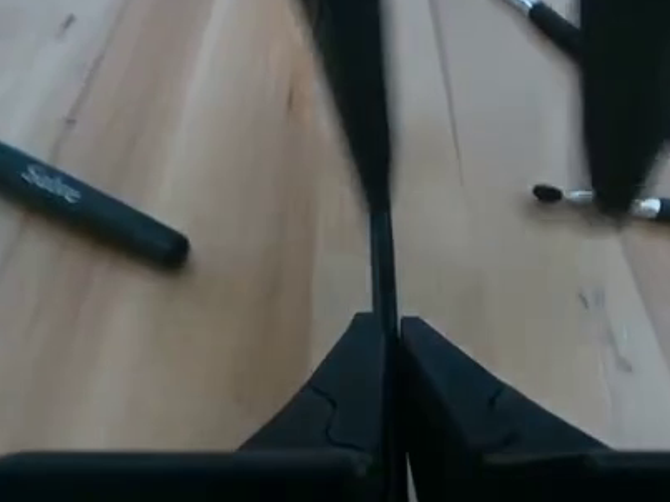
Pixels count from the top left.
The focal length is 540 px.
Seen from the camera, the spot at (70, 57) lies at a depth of 18.4 cm.
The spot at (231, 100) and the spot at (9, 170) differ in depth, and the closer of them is the spot at (9, 170).
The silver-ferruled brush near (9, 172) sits 13.6 cm from the camera.
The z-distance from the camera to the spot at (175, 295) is 13.0 cm.
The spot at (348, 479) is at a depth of 3.5 cm.
